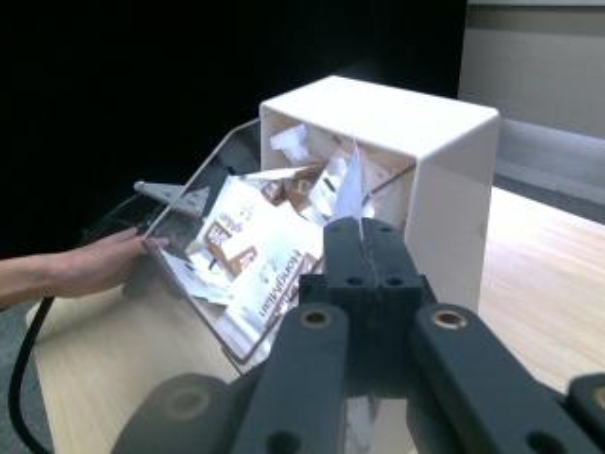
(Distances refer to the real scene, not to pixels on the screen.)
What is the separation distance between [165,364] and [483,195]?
36.0 centimetres

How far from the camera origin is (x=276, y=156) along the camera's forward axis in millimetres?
290

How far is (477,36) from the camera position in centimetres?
161.2

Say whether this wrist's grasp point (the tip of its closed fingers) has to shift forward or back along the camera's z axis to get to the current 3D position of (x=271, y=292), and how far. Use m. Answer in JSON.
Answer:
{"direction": "forward", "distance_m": 0.096}

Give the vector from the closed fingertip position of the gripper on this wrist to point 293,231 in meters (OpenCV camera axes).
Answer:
(-0.018, -0.004, 0.104)

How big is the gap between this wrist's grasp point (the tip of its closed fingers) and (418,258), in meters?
0.113

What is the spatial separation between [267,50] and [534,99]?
3.850 ft

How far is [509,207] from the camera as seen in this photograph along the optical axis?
538 mm

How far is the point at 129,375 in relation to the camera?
0.433 metres

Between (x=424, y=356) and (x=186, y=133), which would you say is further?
(x=186, y=133)

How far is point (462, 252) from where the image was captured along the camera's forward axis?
9.52 inches

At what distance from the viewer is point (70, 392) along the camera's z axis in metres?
0.430

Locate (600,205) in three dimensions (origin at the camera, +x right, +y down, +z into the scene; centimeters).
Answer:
(121.5, -8.9, 160.9)

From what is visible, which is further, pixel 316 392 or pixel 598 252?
pixel 598 252

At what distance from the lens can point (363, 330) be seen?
0.082 metres

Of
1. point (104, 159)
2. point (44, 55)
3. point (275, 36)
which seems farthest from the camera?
point (275, 36)

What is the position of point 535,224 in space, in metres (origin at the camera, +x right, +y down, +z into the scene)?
(0.294, -0.004, 0.502)

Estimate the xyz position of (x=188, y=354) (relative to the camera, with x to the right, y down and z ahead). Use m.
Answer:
(-0.121, 0.135, 0.441)

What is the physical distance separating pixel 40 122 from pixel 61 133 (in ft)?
0.118

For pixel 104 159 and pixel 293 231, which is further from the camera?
pixel 104 159

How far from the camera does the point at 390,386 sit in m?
0.083

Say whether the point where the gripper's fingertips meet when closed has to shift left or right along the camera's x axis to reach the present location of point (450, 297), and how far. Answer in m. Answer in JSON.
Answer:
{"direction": "right", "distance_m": 0.081}

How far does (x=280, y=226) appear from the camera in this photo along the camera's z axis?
0.736 feet

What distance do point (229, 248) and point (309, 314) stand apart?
0.598ft

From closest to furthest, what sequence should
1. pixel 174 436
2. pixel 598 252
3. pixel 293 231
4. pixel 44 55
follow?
pixel 174 436 → pixel 293 231 → pixel 598 252 → pixel 44 55

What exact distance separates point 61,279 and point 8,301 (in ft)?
0.193

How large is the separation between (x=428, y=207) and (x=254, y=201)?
4.27 inches
